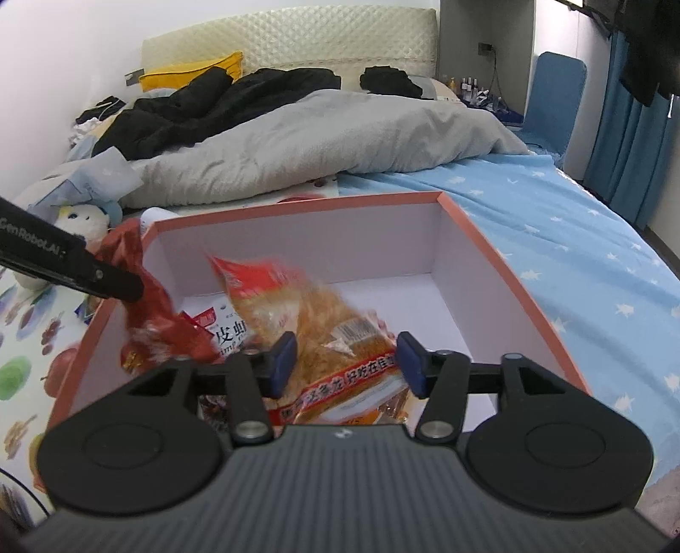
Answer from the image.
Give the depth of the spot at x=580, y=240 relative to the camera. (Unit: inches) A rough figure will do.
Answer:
Its depth is about 17 inches.
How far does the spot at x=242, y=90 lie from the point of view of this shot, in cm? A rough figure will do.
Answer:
It's 73 centimetres away.
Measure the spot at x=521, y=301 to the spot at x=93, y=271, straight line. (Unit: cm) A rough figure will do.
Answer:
Around 26 centimetres, point to point.
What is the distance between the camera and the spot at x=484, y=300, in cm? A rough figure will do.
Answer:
About 26 centimetres.
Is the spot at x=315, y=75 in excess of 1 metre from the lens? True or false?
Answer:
false
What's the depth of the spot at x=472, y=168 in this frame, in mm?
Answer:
Somewhere near 647 millimetres.
